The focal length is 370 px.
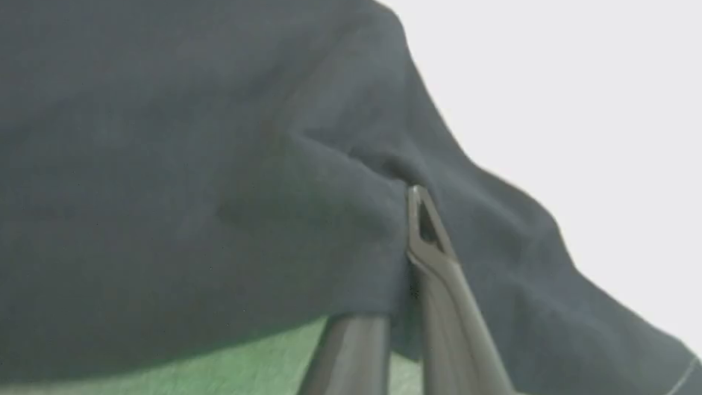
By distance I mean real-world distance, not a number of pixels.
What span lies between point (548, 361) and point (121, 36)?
0.18 m

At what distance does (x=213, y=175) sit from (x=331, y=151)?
0.127ft

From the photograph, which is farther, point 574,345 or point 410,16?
point 410,16

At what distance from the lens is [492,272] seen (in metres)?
0.13

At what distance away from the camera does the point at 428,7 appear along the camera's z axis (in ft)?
0.51

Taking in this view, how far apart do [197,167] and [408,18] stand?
10.4 centimetres

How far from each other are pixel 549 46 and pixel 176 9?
164 mm

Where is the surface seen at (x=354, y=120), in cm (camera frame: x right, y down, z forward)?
(0.1, -2.6, 12.3)

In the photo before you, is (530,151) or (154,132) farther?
(530,151)

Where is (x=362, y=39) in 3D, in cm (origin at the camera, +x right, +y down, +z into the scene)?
(0.4, -5.9, 13.3)

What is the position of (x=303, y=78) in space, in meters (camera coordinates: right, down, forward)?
(-0.017, -0.042, 0.127)

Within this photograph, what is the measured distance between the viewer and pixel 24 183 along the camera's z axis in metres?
0.12

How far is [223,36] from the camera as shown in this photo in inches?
5.09

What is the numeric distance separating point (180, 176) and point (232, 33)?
5.3 centimetres

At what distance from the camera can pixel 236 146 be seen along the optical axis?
121mm

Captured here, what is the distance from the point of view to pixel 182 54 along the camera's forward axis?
126 mm

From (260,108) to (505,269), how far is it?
102 millimetres

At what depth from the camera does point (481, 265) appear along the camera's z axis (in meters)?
0.12

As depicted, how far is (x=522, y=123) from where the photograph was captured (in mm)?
151

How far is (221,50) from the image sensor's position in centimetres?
12.8
